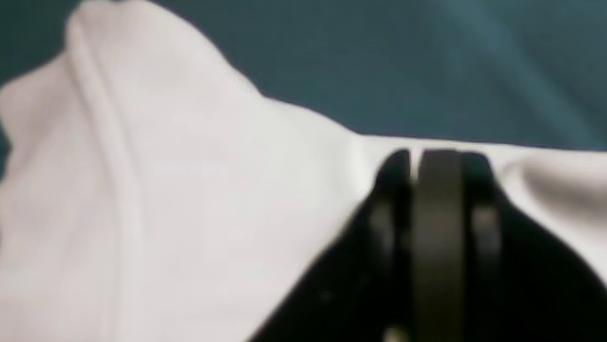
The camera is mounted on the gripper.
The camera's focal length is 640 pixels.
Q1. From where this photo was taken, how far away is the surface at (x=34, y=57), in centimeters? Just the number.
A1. 28

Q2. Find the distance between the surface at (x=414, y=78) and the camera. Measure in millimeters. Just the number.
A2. 165

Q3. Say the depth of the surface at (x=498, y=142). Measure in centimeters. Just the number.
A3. 14

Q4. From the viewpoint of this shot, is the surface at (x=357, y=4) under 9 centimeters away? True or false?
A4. False.

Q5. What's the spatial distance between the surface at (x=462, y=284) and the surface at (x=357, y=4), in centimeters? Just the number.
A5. 11

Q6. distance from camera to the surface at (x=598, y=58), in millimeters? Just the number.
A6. 134

